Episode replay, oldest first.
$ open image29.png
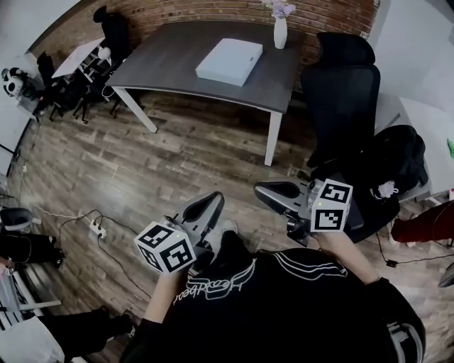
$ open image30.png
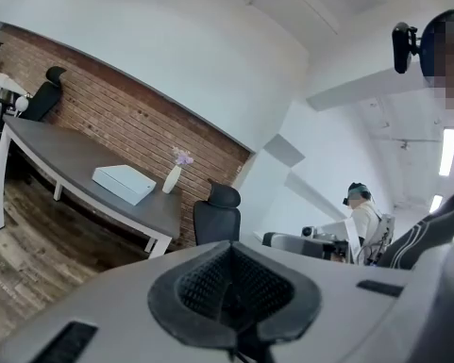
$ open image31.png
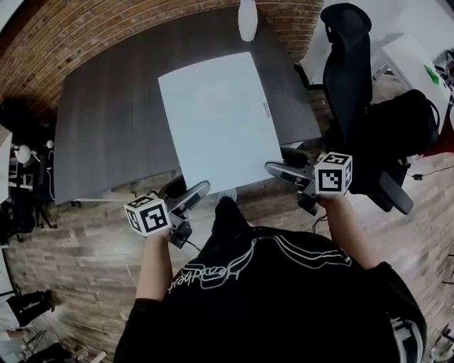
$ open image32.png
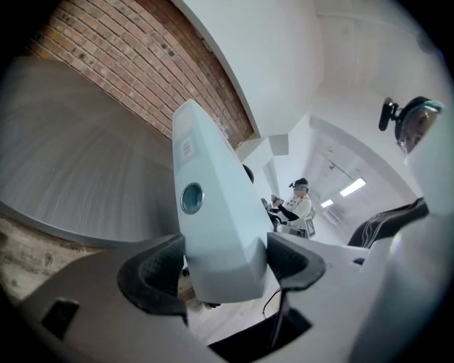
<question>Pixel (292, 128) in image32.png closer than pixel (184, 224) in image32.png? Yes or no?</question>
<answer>no</answer>
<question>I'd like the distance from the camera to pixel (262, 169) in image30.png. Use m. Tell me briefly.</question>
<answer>Approximately 1.32 m.</answer>
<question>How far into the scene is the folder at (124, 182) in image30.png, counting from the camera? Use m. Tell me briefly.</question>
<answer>I'd estimate 0.57 m.</answer>
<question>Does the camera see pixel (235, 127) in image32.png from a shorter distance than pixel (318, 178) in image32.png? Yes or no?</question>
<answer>yes</answer>
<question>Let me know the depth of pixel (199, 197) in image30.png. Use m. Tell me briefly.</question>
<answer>1.41 m.</answer>
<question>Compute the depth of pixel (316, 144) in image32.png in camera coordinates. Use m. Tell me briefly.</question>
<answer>That's 2.35 m.</answer>
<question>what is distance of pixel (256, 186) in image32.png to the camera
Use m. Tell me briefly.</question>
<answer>2.18 m or so.</answer>
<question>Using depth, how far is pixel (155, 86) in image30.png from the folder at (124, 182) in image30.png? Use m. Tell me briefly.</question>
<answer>It comes to 0.92 m.</answer>
